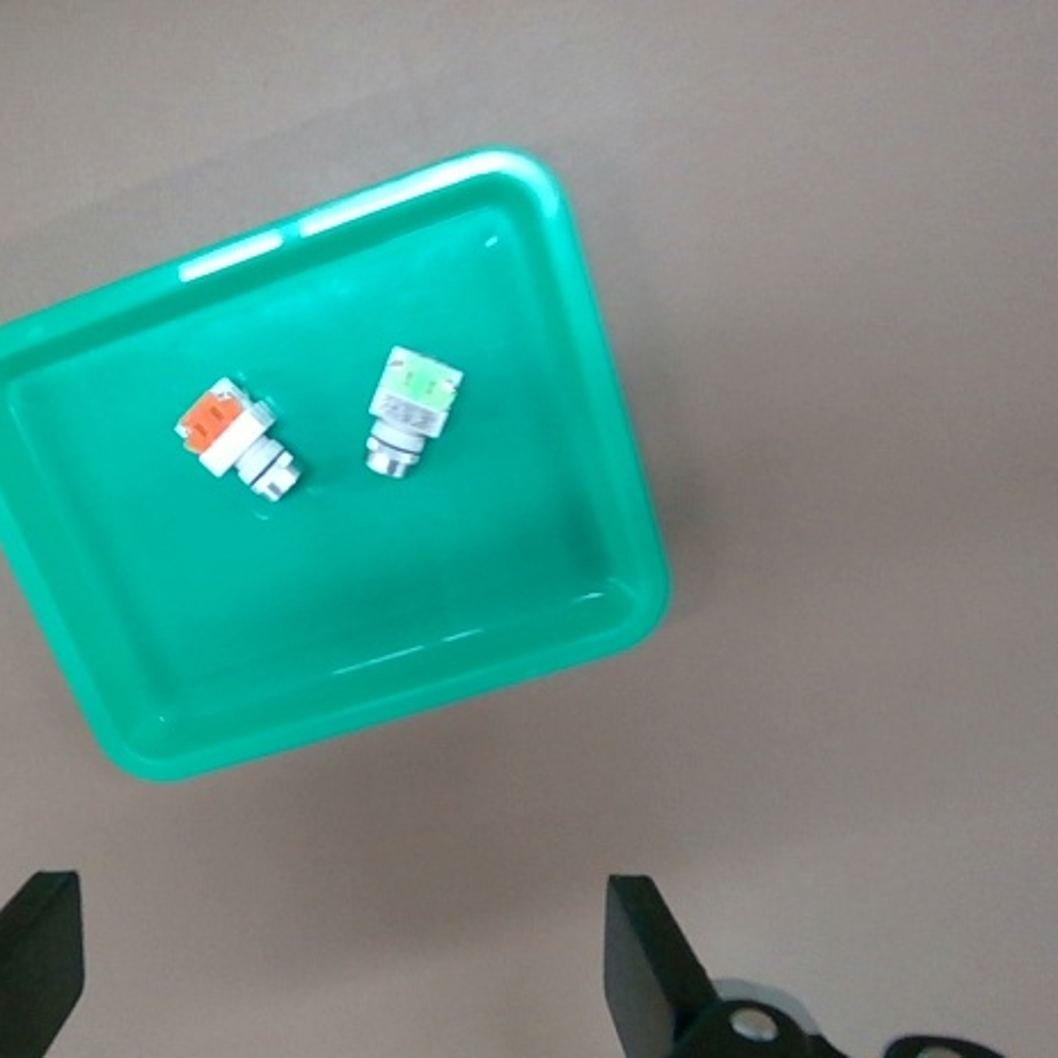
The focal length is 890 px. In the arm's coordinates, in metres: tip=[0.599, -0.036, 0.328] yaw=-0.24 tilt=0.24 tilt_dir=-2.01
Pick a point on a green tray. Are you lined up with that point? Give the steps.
Green tray: pixel (225, 628)
Spot straight below the gripper: (412, 474)
Offset right in the picture ≈ -0.110 m
Offset up in the picture ≈ -0.090 m
Picture right, in the arm's axes = (cos(yaw), sin(yaw)) = (cos(-0.24), sin(-0.24)) = (0.971, -0.238)
Picture up, in the arm's axes = (-sin(yaw), cos(yaw)) = (0.238, 0.971)
Move = offset right · picture right + offset up · picture up = -0.110 · (0.971, -0.238) + (-0.090) · (0.238, 0.971) = (-0.128, -0.061) m
New position = tip + move = (0.599, -0.036) + (-0.128, -0.061) = (0.471, -0.097) m
Length of the move = √((-0.128)² + (-0.061)²) = 0.142 m
Lined up (within 0.02 m)? 0.142 ≥ 0.02, so no
